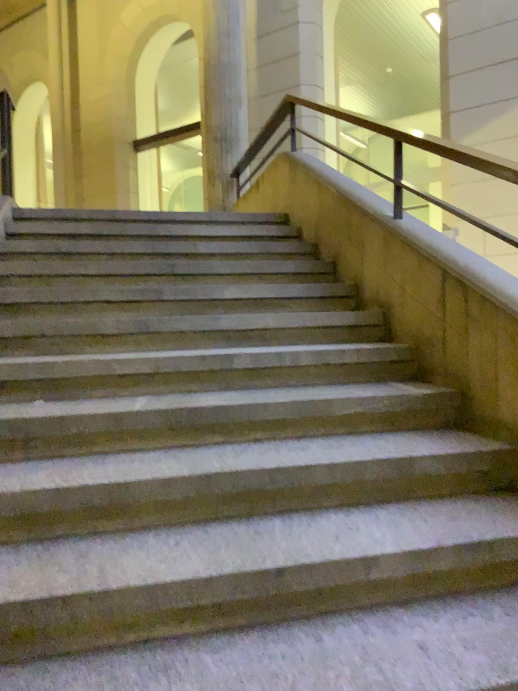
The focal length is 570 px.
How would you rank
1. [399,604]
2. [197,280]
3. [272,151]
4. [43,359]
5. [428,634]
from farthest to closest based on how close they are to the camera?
[272,151], [197,280], [43,359], [399,604], [428,634]

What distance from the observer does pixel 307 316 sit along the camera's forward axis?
2.81m

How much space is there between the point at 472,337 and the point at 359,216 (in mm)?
1201

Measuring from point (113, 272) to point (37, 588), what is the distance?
6.65ft

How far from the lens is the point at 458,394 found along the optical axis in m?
2.23

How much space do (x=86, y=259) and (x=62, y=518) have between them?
75.3 inches

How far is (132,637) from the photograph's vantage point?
133 cm

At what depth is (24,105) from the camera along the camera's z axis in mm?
4105

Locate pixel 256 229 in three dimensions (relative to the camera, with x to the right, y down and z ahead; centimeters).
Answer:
(-1, -76, 400)

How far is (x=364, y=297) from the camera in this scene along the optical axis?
9.92ft

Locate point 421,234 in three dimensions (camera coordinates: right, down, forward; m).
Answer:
(0.77, -0.49, 2.70)

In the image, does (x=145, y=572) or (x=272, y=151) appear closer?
(x=145, y=572)

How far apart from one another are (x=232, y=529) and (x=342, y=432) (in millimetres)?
651

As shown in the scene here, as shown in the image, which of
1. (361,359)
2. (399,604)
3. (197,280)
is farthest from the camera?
(197,280)

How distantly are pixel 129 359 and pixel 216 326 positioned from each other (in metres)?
0.48

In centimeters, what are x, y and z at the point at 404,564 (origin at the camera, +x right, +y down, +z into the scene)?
(39, 60, 152)

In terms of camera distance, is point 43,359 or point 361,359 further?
point 361,359

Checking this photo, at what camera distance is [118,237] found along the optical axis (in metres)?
3.61

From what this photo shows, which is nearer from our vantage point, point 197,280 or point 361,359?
point 361,359

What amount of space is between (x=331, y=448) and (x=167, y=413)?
59 centimetres

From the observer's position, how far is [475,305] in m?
2.11

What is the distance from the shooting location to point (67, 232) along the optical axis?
11.9 feet

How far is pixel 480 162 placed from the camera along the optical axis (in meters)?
2.26
